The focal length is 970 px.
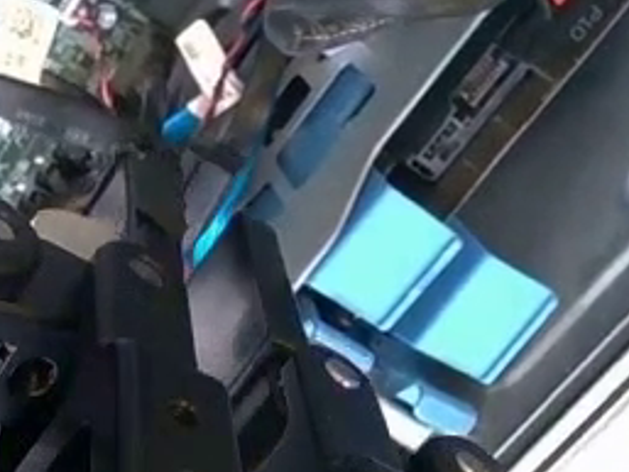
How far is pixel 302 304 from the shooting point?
0.208 metres

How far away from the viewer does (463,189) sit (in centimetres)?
20.9

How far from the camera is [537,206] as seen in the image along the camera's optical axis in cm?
26.6

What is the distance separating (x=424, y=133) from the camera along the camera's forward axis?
0.203m

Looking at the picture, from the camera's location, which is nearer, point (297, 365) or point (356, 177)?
point (297, 365)

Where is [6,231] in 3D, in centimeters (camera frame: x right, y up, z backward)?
(-3.5, 0.1, -10.7)

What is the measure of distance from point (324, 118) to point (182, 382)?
0.471ft

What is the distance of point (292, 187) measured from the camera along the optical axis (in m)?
0.226

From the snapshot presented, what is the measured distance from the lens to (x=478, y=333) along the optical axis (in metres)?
0.221

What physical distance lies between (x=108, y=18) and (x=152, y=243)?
191mm

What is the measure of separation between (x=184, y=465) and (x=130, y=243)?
0.143 feet

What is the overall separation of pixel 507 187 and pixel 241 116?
0.093 m

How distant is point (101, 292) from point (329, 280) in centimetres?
10.0

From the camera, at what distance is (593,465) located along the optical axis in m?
0.482

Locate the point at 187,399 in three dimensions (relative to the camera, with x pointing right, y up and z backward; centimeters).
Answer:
(-1.2, -1.6, -9.3)

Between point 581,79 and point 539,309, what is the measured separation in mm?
85

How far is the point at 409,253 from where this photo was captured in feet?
0.675

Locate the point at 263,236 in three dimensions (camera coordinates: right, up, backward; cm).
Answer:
(-0.8, 0.0, -15.0)

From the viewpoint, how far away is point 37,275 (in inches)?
4.26
